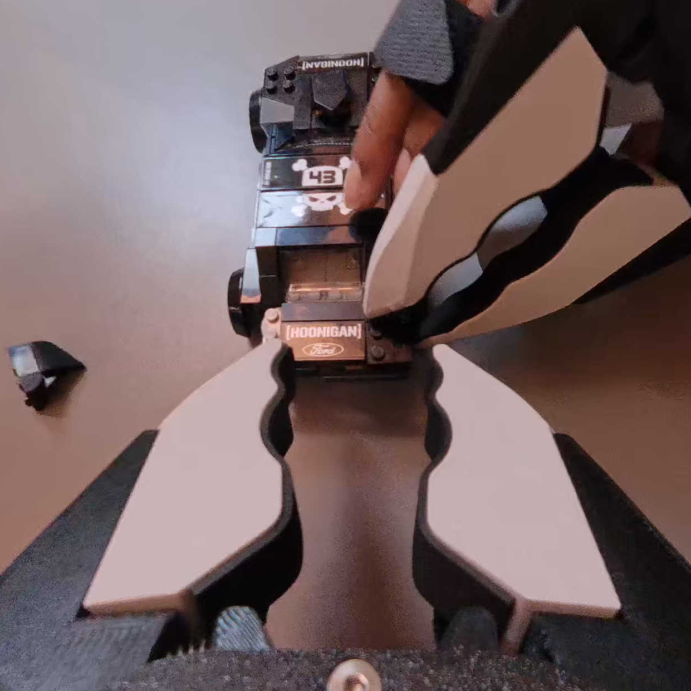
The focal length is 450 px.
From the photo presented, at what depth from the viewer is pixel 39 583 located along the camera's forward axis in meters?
0.06

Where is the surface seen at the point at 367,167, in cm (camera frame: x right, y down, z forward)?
(0.8, -5.5, 14.9)

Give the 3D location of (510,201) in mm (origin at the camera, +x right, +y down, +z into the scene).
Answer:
(45, -38, 123)

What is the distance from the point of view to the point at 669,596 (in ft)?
0.19

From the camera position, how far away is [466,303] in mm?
156

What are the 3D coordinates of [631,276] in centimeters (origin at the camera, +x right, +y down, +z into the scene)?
(9.3, -2.1, 14.3)

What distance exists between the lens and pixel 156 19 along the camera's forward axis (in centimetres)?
28.8

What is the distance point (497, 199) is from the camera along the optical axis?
12.3 cm

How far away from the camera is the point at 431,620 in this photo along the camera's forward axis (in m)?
0.15

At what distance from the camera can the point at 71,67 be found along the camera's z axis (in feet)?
0.92

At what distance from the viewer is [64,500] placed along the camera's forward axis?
182 millimetres

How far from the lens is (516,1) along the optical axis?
9.6 centimetres
